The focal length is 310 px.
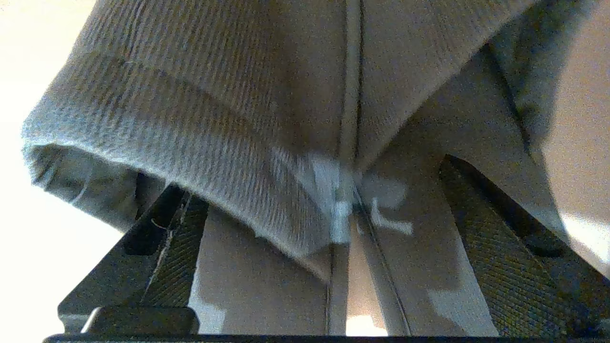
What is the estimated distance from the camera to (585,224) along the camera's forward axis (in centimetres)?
14.0

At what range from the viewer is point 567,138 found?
0.142 m

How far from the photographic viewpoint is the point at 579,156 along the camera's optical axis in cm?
14.1

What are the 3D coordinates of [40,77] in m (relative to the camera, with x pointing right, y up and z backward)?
(-0.124, 0.044, -0.142)

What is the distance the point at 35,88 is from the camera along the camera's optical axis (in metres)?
0.142

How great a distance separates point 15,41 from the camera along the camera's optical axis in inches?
5.56

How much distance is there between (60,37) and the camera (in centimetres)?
14.1

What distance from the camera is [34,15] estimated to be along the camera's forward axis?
0.464ft

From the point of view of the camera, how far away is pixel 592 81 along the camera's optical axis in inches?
5.41

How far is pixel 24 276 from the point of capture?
0.657ft
